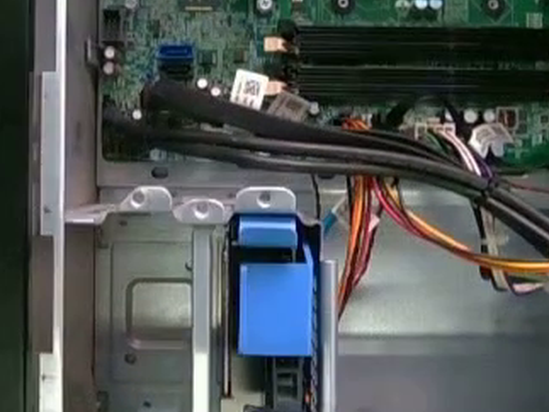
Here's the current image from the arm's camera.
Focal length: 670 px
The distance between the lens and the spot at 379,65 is 0.329 meters.
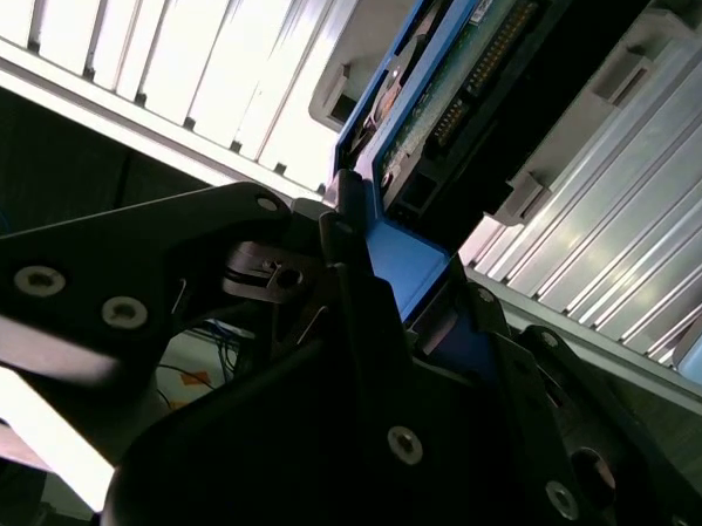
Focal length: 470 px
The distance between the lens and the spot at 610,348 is 0.494 meters.
